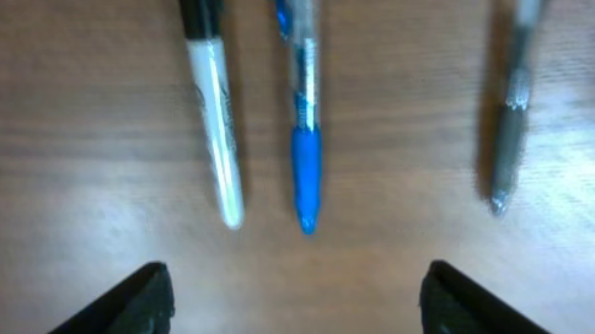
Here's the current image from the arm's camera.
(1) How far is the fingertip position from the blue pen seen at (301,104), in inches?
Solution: About 2.9 in.
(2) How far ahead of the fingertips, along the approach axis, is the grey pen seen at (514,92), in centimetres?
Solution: About 7.5 cm.
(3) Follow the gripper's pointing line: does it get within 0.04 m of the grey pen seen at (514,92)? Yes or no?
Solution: No.
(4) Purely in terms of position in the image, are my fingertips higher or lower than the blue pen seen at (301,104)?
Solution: Lower.
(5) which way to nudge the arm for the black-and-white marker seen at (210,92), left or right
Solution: Left.
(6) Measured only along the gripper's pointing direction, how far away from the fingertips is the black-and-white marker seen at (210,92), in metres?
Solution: About 0.067 m.
